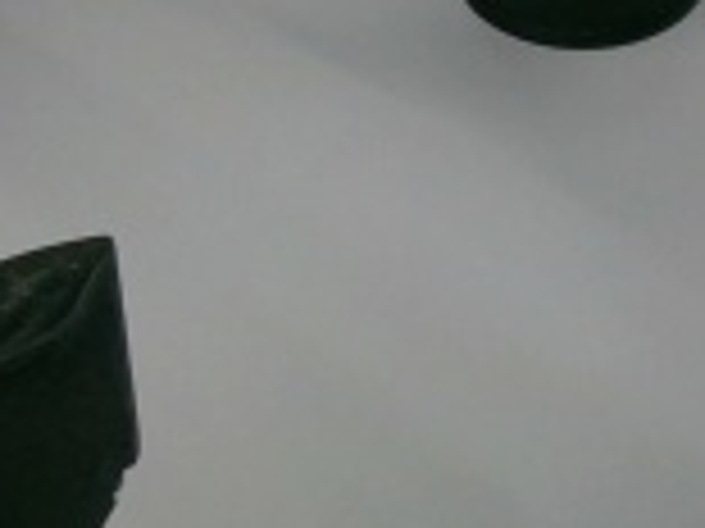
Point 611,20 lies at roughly 28.7 centimeters from the camera.
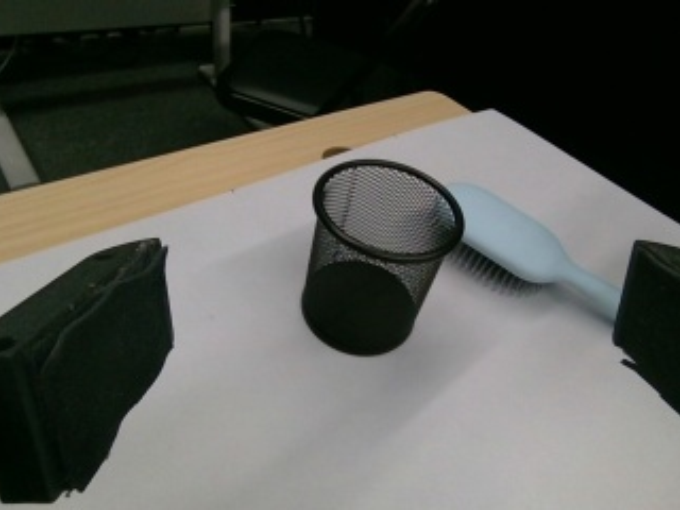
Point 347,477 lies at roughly 25.3 centimeters from the camera.
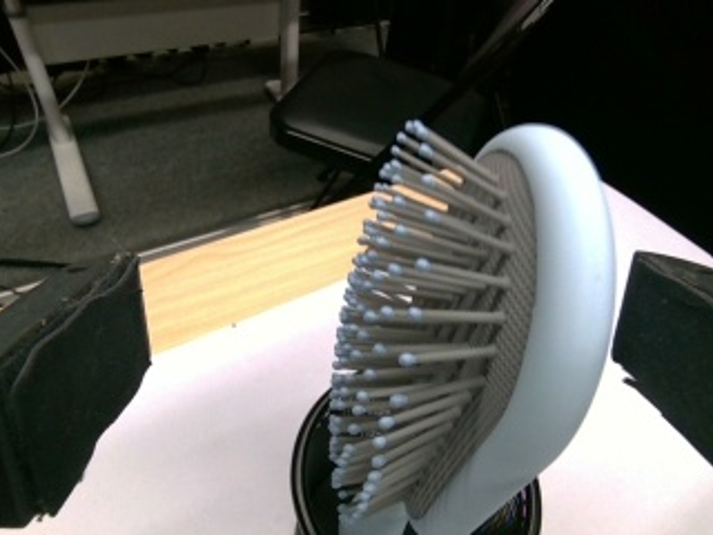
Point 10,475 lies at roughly 6.0 centimeters from the camera.
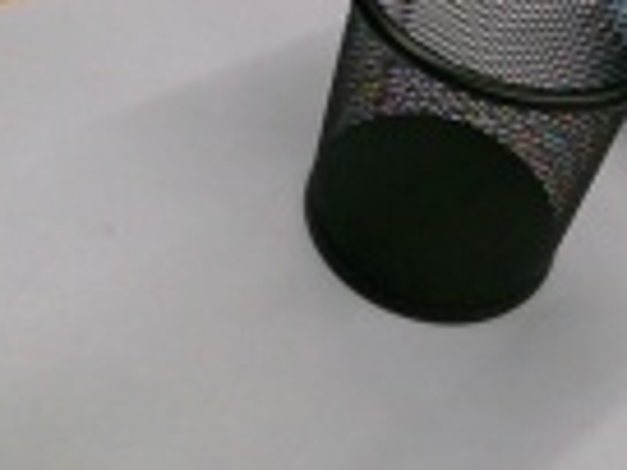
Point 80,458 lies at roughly 26.5 centimeters from the camera.
